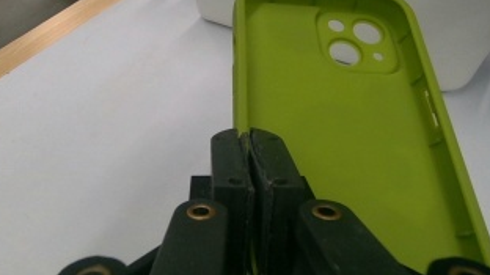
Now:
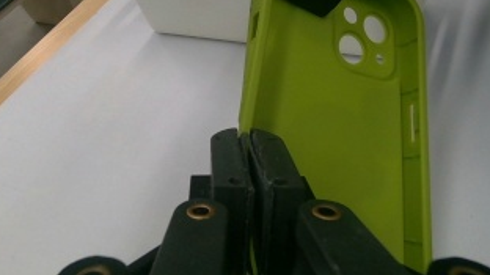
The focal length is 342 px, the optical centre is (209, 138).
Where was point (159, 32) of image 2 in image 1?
[205, 18]
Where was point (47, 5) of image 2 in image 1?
out of view
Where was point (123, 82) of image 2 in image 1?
[161, 61]
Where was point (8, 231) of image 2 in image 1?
[23, 188]
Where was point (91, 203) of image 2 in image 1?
[117, 176]
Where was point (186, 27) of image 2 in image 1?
hidden
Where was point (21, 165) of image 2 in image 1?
[44, 124]
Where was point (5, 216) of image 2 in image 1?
[22, 172]
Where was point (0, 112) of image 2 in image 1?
[27, 66]
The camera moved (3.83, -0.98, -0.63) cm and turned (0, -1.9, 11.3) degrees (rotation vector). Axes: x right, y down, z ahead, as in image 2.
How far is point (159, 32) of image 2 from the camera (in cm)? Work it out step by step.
Same point in image 1: (205, 18)
Lens distortion: small
Without the rotation = (205, 18) rotated by (0, 1.9, -11.3) degrees = (193, 20)
Parallax in x = 193 - 159 = 34 px
Pixels from centre = 193 - 209 = -16 px
Depth = (focal length * move right - pixels from centre * move ahead) / parallax = (342 * 3.83 - (-16) * (-0.63)) / 34 = (1309.86 - 10.08) / 34 = 1299.78 / 34 = 38.2 cm
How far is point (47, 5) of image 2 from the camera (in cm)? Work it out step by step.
Same point in image 1: out of view, so can't triangulate
Estimated depth ≈ 174.5 cm
